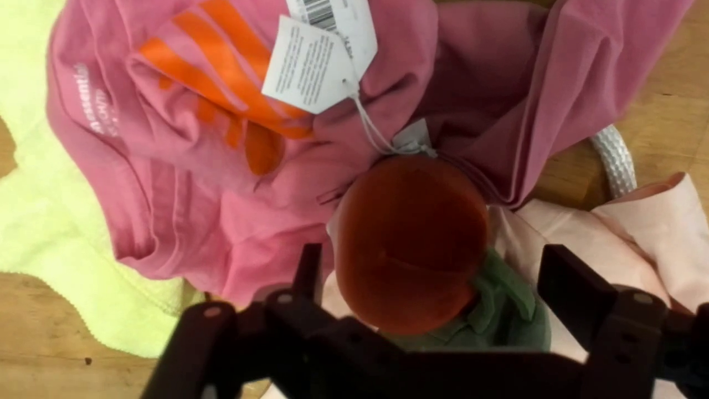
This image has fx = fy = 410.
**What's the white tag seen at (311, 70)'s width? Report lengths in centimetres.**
4

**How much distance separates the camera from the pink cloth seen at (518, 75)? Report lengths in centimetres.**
20

